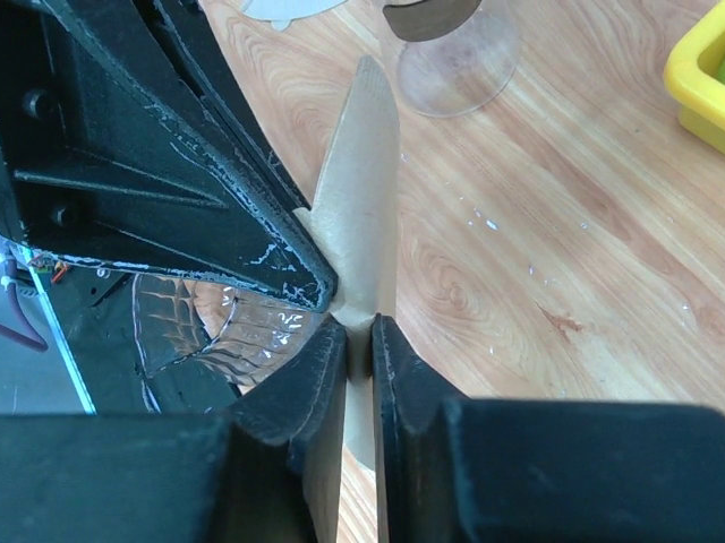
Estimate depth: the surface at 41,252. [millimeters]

125 millimeters

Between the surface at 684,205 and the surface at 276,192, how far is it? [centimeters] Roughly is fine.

25 centimeters

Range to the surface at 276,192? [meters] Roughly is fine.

0.12 meters

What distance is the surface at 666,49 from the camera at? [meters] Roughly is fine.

0.29 meters

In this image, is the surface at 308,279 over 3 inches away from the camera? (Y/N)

Y

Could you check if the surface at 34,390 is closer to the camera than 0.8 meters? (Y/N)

Y

